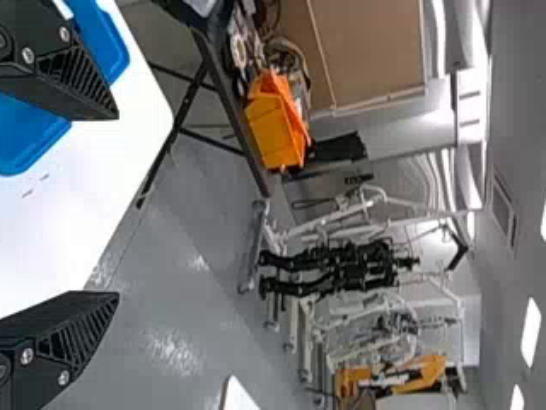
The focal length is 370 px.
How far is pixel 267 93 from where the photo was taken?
1.368 metres

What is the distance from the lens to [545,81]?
343.8 cm

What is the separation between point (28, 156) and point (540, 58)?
4.229 metres

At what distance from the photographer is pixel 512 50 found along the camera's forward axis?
3.847m

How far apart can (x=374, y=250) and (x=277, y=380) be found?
5.087 feet

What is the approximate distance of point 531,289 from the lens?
15.293 feet

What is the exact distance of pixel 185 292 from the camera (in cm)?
221.6

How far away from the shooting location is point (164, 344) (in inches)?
76.03

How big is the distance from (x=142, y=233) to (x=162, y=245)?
183mm

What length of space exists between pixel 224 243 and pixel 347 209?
131.6cm

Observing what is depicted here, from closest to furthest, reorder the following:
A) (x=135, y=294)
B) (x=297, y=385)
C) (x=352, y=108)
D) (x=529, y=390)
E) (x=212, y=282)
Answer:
1. (x=135, y=294)
2. (x=212, y=282)
3. (x=352, y=108)
4. (x=297, y=385)
5. (x=529, y=390)

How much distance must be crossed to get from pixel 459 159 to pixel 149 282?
4.211m

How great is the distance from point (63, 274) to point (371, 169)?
482.3 cm

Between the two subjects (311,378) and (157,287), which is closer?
(157,287)

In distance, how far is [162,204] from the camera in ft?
7.103

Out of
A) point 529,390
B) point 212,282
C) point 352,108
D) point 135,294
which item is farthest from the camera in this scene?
point 529,390

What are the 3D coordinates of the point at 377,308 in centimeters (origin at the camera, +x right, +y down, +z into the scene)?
(130.0, 129.2, 473.4)

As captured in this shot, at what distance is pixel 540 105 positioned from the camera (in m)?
3.584

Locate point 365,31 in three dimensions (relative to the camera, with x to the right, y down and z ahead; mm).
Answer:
(776, -1460, 3162)

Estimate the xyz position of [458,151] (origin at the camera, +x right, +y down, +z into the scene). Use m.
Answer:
(2.260, -0.661, 4.700)

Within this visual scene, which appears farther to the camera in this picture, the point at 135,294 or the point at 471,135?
the point at 471,135

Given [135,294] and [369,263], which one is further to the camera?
[369,263]

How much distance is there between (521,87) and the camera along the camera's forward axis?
3.857 m
